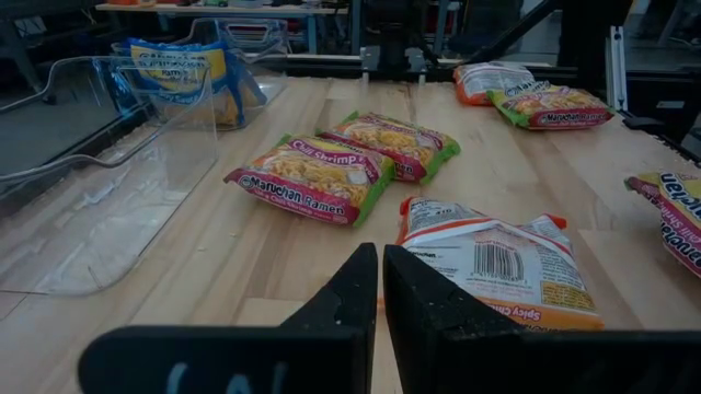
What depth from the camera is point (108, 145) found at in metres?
0.46

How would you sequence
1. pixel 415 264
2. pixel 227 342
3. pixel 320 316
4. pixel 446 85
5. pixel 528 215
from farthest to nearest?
1. pixel 446 85
2. pixel 528 215
3. pixel 415 264
4. pixel 320 316
5. pixel 227 342

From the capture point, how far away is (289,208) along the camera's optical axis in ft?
1.06

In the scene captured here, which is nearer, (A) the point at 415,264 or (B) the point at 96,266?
(A) the point at 415,264

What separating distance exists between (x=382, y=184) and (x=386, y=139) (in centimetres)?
6.7

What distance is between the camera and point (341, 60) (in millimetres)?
763

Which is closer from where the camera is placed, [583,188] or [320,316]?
[320,316]

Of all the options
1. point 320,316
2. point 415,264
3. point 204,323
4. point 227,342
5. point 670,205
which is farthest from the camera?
point 670,205

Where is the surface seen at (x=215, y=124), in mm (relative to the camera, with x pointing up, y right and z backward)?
(105, -189, -485)

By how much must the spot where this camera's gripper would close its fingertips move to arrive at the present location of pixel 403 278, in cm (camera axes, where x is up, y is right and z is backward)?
(0.1, 0.1, 2.9)

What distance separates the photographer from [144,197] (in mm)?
362

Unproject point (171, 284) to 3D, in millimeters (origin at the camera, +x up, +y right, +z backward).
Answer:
(-63, -138, -267)

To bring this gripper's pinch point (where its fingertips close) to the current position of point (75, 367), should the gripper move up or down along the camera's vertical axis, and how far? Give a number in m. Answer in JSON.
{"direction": "down", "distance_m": 0.083}

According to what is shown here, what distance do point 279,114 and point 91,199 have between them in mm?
280

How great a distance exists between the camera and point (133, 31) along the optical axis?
3155 millimetres

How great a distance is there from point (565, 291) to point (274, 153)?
26.7cm

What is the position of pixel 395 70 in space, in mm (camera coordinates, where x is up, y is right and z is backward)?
(255, 84, -693)

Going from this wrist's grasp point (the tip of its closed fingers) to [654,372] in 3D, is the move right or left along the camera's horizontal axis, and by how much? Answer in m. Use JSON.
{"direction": "right", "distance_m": 0.021}

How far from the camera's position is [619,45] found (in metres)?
0.61

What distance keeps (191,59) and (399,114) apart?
30.1 centimetres

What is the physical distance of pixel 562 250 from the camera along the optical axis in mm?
242

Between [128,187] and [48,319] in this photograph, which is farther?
[128,187]

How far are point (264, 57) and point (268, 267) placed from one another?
41.3cm

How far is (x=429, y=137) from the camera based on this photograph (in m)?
0.43

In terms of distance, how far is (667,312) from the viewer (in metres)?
0.24

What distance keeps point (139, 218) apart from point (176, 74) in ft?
0.65

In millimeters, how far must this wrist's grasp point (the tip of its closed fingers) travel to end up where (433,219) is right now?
172
